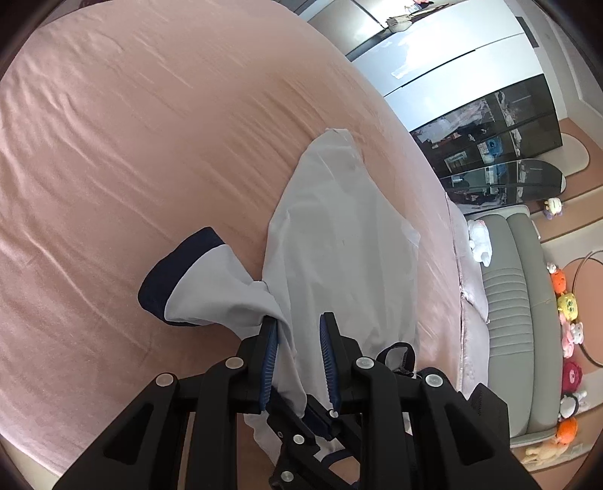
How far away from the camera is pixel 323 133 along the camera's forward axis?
35.7cm

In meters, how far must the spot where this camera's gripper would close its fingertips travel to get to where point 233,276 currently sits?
0.046

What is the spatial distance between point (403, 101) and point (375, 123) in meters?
1.376

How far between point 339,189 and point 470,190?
241.3cm

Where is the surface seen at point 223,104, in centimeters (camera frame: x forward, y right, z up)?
(23.6, -9.5, 19.3)

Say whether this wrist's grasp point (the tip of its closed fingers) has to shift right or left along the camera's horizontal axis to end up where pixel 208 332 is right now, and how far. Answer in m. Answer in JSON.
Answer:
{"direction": "left", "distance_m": 0.072}

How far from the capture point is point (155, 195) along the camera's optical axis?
0.163 meters

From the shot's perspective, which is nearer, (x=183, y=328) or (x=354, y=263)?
(x=183, y=328)

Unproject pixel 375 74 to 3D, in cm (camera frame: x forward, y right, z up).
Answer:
(135.0, 61.9, 147.2)

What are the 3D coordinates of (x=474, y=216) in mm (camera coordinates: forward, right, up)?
(1343, 1320, 297)

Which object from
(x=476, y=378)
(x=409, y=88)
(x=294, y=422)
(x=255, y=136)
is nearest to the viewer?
(x=294, y=422)

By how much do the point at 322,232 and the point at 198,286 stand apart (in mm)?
183

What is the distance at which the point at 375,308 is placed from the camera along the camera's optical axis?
30.5cm

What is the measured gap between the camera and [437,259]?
0.668 metres

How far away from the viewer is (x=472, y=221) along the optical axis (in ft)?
3.904

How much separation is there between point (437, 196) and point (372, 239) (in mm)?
922

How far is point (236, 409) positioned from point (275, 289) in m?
0.144

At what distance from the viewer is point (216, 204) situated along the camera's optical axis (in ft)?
0.660

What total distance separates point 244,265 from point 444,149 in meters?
2.354

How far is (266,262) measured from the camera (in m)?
0.215

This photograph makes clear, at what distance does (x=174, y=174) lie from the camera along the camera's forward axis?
0.584 feet

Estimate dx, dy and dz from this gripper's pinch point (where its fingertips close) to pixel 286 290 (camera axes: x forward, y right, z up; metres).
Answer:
(0.083, -0.011, 0.003)

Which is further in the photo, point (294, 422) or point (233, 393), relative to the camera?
point (294, 422)

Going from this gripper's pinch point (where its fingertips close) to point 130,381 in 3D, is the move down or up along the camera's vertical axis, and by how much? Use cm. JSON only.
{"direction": "down", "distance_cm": 5.5}

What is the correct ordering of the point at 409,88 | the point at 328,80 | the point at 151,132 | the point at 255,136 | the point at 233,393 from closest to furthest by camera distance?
the point at 233,393, the point at 151,132, the point at 255,136, the point at 328,80, the point at 409,88

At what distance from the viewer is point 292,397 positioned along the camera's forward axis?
0.132 m

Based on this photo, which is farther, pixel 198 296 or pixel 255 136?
pixel 255 136
